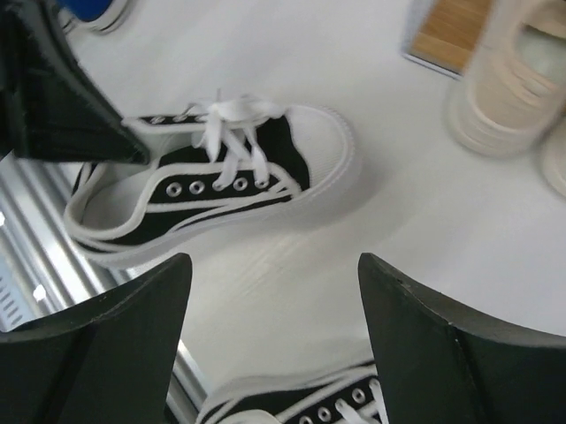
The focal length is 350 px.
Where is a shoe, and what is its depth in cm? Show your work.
Location: (246, 159)
Opposite edges: (65, 213), (346, 124)
Span in the image = √((346 - 65)² + (213 - 124)²) = 295 px
Real span ≈ 20.5 cm
Distance = focal length · real span / span in the image = 350 · 20.5 / 295 = 24.3 cm
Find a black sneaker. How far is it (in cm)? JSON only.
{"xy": [342, 395], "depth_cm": 26.0}
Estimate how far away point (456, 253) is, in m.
0.317
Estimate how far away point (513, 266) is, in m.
0.307
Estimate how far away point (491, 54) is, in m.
0.259
